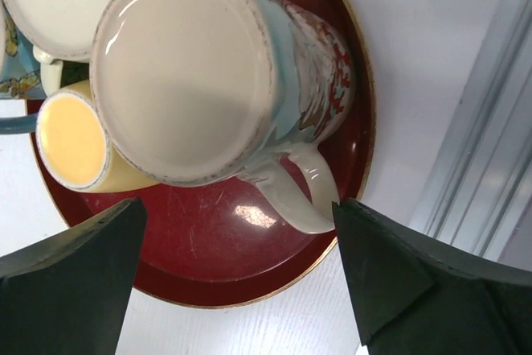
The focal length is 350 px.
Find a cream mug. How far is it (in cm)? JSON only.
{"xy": [83, 161], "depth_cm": 19.1}
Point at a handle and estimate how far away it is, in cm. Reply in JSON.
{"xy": [309, 217], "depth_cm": 17.7}
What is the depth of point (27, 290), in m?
0.069
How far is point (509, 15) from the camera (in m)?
0.197
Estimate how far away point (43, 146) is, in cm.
20.1
